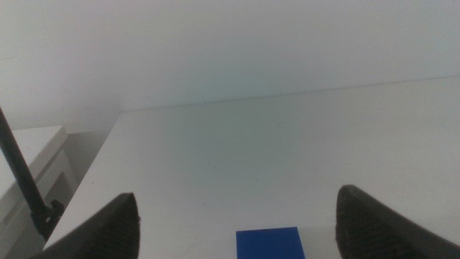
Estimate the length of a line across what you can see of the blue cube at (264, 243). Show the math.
Actual size ≈ 5.0 cm
Edge pixels: (236, 245), (301, 242)
Apparent size = √((301 − 236)² + (245 − 242)²) = 65 px
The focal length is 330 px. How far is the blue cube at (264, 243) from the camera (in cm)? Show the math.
Depth = focal length × actual size ÷ apparent size = 330 × 5.0 ÷ 65 = 25.4 cm
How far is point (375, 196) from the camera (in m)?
0.363
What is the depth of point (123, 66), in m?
0.591
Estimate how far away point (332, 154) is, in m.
0.441
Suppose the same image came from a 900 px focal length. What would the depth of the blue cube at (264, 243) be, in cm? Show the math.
Depth = focal length × actual size ÷ apparent size = 900 × 5.0 ÷ 65 = 69.2 cm
